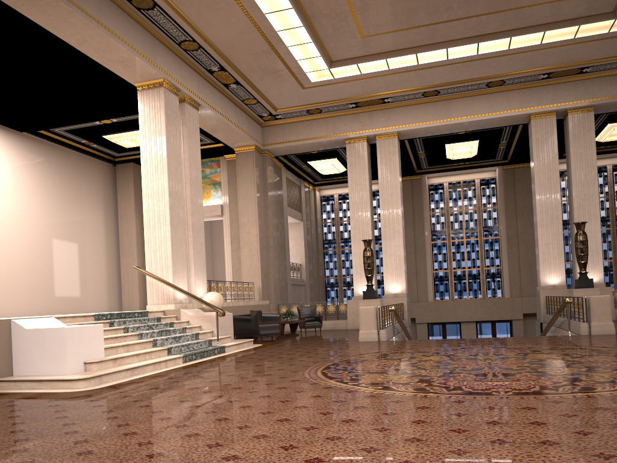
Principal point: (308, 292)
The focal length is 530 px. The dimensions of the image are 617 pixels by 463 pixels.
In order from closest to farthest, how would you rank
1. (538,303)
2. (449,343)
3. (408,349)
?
(408,349) < (449,343) < (538,303)

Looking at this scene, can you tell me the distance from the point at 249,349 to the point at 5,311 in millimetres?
7638

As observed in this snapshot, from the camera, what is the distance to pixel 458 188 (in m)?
23.9

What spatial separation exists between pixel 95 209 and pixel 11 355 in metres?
12.0

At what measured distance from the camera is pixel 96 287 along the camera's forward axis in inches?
722

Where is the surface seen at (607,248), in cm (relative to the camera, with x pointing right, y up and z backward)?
(1254, 183, -2225)

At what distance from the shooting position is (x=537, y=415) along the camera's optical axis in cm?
424

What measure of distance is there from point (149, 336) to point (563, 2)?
38.1 feet

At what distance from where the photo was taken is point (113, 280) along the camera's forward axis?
19.3m

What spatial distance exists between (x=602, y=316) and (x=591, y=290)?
149 inches

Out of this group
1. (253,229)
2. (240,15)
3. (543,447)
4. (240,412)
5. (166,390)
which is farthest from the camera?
(253,229)

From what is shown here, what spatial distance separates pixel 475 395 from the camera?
5237 millimetres

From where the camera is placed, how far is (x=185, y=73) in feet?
43.6

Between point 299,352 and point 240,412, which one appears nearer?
point 240,412

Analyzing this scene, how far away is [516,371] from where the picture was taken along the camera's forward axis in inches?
262

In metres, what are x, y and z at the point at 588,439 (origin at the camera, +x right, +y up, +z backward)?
(1.85, -0.97, -3.50)

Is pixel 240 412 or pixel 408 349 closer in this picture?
pixel 240 412

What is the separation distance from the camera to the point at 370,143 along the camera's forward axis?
18.5 m

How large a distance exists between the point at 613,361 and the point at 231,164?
1475cm

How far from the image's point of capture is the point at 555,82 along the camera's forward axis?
1589 cm

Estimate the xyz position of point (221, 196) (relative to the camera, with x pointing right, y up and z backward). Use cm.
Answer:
(-314, 344, -1913)

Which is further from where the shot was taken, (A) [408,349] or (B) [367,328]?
(B) [367,328]

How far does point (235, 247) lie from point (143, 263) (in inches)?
141
